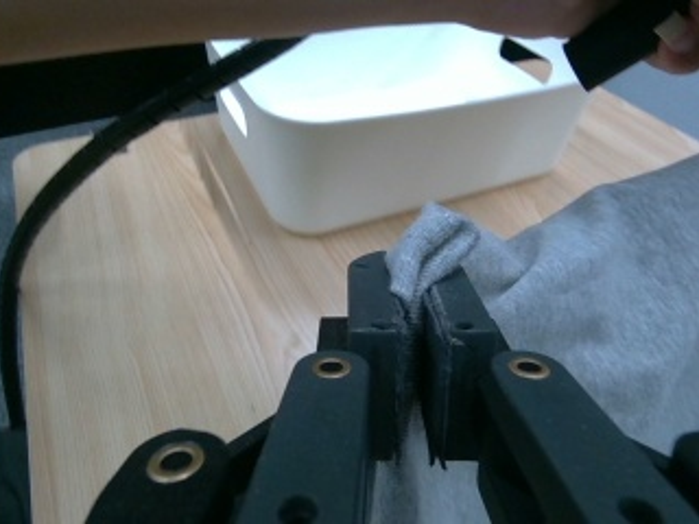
which is nearer, pixel column 315, row 230 or pixel column 55, row 372
Options: pixel column 315, row 230 | pixel column 55, row 372
pixel column 55, row 372

which is nearer, pixel column 182, row 212 or pixel column 503, row 485
Options: pixel column 503, row 485 | pixel column 182, row 212
pixel column 503, row 485

which is nearer, pixel column 51, row 147 or pixel column 403, row 64
Options: pixel column 403, row 64 | pixel column 51, row 147
pixel column 51, row 147

What's the range from the camera to pixel column 337, row 193?
Options: 535 millimetres | 310 millimetres
310 millimetres

